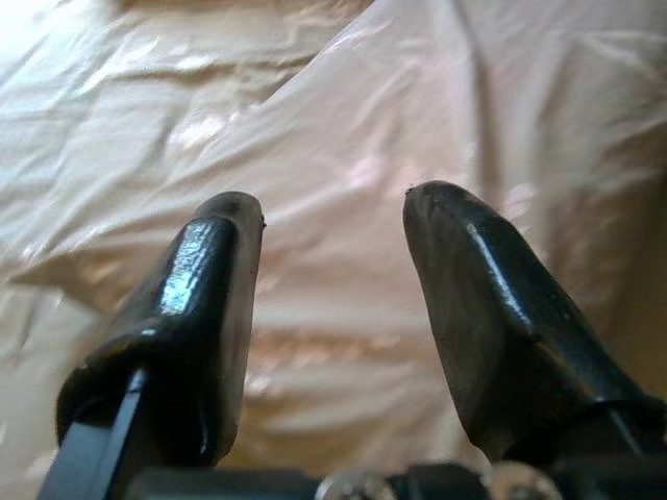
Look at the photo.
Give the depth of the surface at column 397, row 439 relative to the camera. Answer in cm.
About 21.9cm.
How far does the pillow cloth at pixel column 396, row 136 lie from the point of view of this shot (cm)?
About 35.3cm.
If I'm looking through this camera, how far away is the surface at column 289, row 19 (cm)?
About 65.5cm.
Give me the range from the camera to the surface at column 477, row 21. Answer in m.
About 0.442m.
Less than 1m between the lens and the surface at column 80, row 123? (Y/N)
Y.
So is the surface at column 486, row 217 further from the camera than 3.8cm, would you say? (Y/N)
Y.
